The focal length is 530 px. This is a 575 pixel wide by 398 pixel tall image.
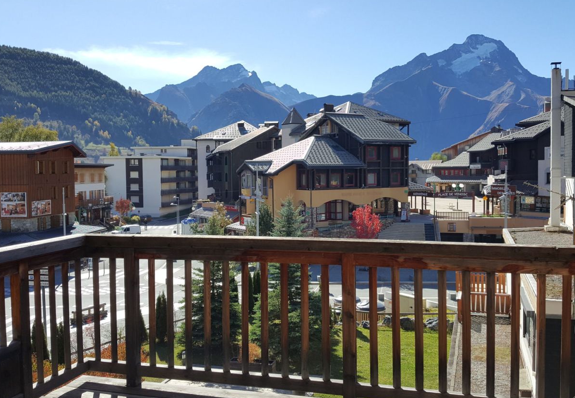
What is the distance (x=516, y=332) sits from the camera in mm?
3104

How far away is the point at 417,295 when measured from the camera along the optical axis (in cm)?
326

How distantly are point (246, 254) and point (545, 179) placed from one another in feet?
165

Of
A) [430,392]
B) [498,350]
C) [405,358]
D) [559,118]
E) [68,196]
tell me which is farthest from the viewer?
[68,196]

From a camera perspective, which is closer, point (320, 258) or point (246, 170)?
point (320, 258)

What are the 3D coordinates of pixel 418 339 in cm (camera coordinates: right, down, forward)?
(80, 85, 321)

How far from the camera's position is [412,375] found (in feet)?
38.3

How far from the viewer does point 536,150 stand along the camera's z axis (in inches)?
1919

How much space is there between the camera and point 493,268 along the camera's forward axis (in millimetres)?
3156

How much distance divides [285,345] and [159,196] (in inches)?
2980

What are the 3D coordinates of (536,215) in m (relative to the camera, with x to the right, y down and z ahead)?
(20.85, 1.40, 44.17)

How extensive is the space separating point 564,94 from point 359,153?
21823mm

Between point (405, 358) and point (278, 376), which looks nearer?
point (278, 376)

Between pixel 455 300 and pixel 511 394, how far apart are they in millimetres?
16798

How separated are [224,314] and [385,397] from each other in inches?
46.8

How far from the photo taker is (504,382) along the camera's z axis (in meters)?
8.84

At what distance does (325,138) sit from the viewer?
1873 inches

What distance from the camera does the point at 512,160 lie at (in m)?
51.0

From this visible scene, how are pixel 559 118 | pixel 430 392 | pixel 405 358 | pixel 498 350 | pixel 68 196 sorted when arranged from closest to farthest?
pixel 430 392 < pixel 498 350 < pixel 405 358 < pixel 559 118 < pixel 68 196

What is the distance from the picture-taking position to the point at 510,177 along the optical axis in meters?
51.0

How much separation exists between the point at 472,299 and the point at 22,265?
1252 centimetres

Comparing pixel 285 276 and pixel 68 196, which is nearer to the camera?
pixel 285 276

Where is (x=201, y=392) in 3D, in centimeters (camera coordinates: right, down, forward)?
(-59, 132, 362)
